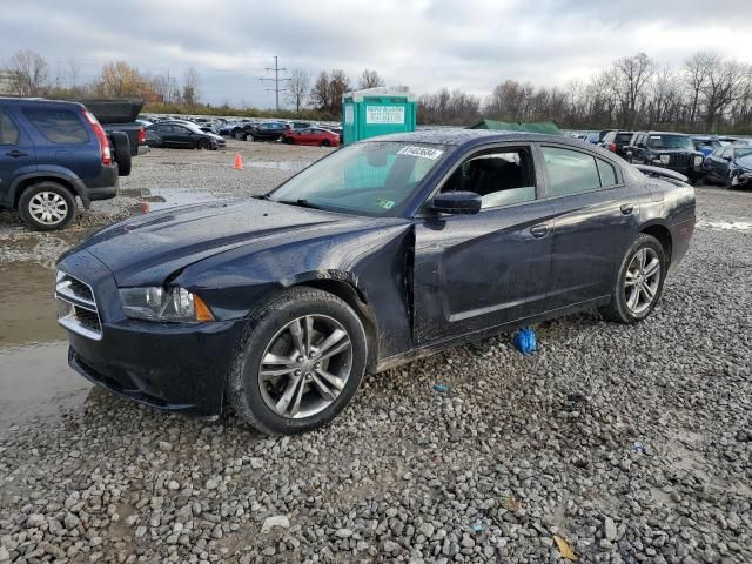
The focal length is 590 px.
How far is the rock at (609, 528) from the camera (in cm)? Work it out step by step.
Edges: (610, 517), (610, 541)
Real size ≈ 9.7 cm
Size in the image = 541 - 517 = 24 px
Distance from the camera = focal length · real size / size in the image = 590 · 9.7 / 24 = 238.5 cm
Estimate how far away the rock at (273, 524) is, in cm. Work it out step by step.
Edges: (261, 526), (289, 519)
Real size ≈ 11.7 cm
Size in the image = √((289 - 261)² + (526 - 519)²) = 29 px
Distance from the camera = focal length · real size / size in the image = 590 · 11.7 / 29 = 238.0 cm
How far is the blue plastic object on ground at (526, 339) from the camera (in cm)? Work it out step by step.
Edges: (526, 327), (526, 354)
Real size ≈ 19.9 cm
Size in the image = 354 - 327 = 27 px
Distance from the camera = focal length · real size / size in the image = 590 · 19.9 / 27 = 434.9 cm
